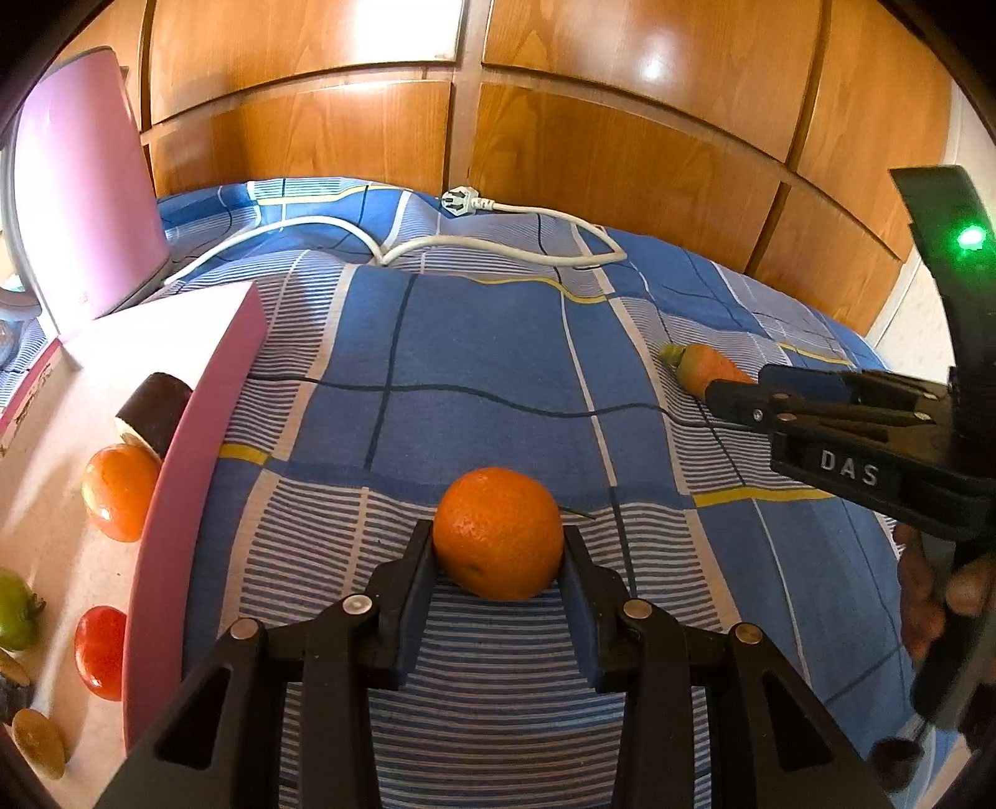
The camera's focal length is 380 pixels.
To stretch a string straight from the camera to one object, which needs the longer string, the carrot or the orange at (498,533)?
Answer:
The carrot
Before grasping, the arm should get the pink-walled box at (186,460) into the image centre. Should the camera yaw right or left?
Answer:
Left
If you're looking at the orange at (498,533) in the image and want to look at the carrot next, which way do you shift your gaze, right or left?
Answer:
Right
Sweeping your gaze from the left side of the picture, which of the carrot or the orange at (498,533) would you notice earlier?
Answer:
The orange
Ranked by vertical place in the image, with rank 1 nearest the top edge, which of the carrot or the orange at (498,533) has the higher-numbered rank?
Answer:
The orange
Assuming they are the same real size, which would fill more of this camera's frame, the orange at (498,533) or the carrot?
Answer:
The orange
